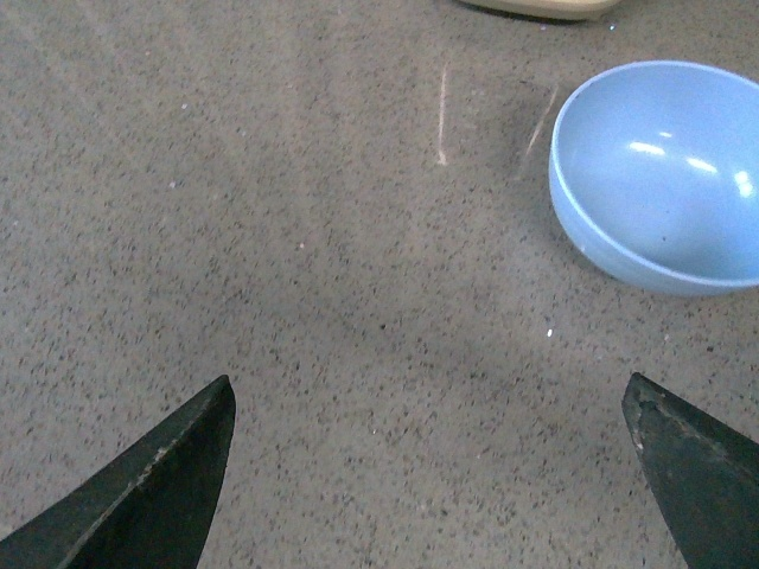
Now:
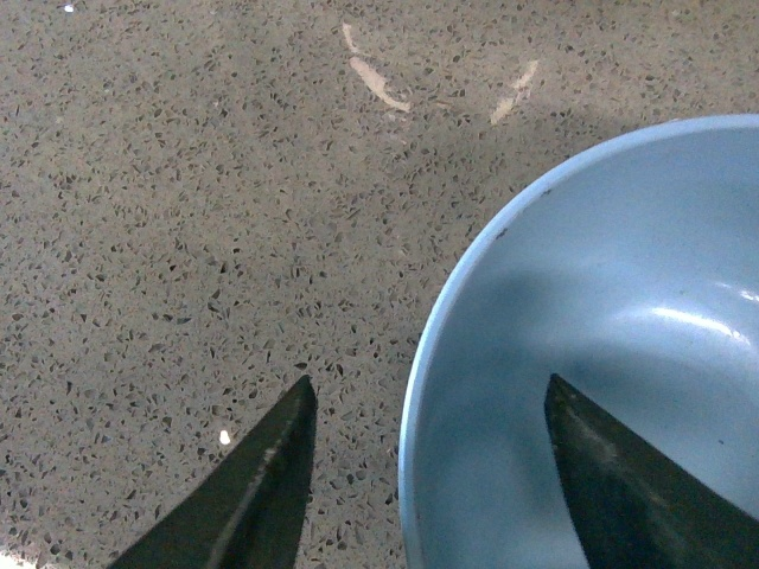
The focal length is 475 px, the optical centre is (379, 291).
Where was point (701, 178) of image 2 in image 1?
[644, 89]
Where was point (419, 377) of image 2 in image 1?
[555, 135]
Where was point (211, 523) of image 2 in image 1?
on the gripper
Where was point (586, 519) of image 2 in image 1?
on the gripper
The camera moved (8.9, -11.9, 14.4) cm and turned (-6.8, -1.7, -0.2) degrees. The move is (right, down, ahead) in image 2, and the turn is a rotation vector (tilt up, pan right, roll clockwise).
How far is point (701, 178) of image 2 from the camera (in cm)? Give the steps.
In image 1: (644, 89)
Lens distortion: small
Without the rotation = (644, 89) rotated by (6.8, 1.7, 0.2) degrees = (681, 15)
Disparity in y = 15 - 178 = -163 px
Pixels from centre = 15 - 291 = -276 px
Depth = (focal length · move down - pixels from centre · move ahead) / disparity = (475 · (-11.9) - (-276) · 14.4) / (-163) = (-5652.5 - (-3974.4)) / (-163) = -1678.1 / (-163) = 10.3 cm
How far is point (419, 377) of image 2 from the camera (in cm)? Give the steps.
In image 1: (555, 135)
Lens distortion: small
Without the rotation = (555, 135) rotated by (6.8, 1.7, 0.2) degrees = (581, 68)
Disparity in y = 68 - 377 = -309 px
Pixels from centre = 68 - 291 = -223 px
Depth = (focal length · move down - pixels from centre · move ahead) / disparity = (475 · (-11.9) - (-223) · 14.4) / (-309) = (-5652.5 - (-3211.2)) / (-309) = -2441.3 / (-309) = 7.9 cm
